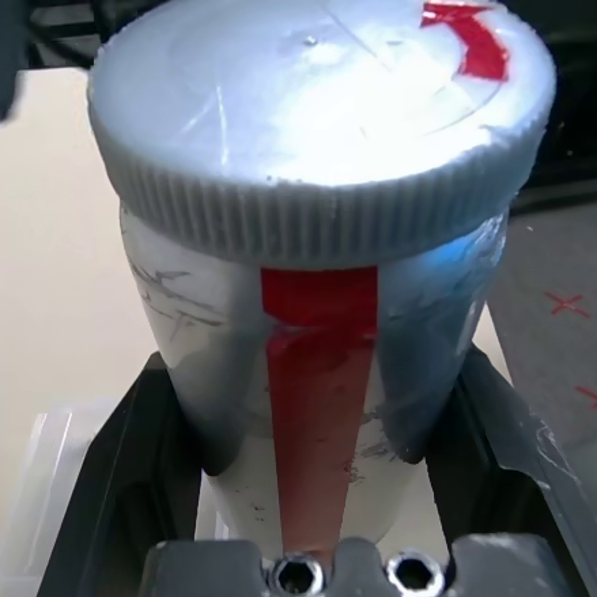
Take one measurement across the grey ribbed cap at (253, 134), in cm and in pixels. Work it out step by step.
True size ≈ 5.2 cm
Edge pixels: (95, 134), (541, 134)
Apparent size = 541 - 95 = 446 px
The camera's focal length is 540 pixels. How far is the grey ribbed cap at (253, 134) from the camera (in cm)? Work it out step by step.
Depth = focal length · true size / apparent size = 540 · 5.2 / 446 = 6.3 cm
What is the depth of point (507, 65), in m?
0.063
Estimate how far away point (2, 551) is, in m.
0.259
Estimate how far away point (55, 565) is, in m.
0.078
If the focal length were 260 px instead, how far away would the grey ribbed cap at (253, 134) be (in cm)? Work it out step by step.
Depth = focal length · true size / apparent size = 260 · 5.2 / 446 = 3.0 cm
